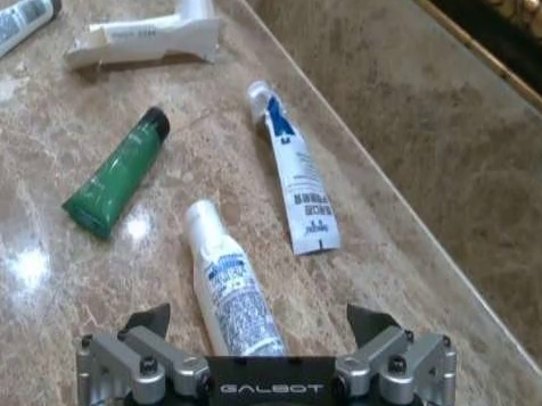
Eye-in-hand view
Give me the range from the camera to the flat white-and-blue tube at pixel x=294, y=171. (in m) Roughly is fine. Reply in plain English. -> It's about 0.33 meters away.
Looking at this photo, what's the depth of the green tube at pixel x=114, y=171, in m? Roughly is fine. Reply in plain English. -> Looks like 0.27 meters.
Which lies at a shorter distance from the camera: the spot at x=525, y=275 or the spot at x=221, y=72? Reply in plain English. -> The spot at x=525, y=275 is the nearer one.
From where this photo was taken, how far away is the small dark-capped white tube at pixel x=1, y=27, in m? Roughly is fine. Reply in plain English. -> The depth is 0.31 meters.
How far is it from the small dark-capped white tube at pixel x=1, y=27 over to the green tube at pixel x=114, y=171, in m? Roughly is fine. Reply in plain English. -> Approximately 0.17 meters.
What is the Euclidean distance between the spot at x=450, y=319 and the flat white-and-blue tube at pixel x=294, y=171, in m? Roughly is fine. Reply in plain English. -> Around 0.16 meters, point to point.
